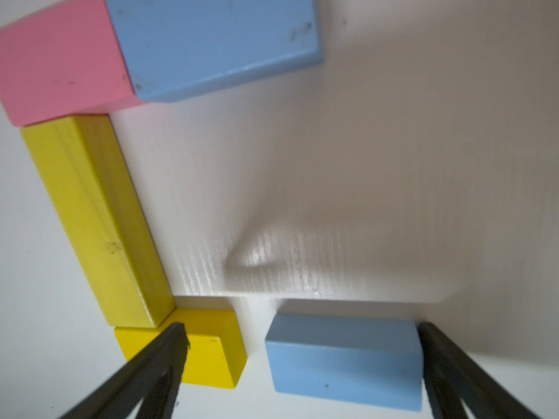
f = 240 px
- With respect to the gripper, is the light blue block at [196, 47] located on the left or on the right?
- left
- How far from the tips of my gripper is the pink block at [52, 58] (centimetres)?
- 12.7 centimetres
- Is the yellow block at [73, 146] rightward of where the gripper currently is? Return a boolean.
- false
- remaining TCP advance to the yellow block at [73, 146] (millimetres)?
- 26 millimetres
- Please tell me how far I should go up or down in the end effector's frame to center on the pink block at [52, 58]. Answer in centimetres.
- up: 9.4 centimetres
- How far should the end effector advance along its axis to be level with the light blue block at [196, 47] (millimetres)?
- 17 millimetres
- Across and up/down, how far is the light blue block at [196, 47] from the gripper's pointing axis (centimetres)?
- left: 2.9 centimetres; up: 9.6 centimetres
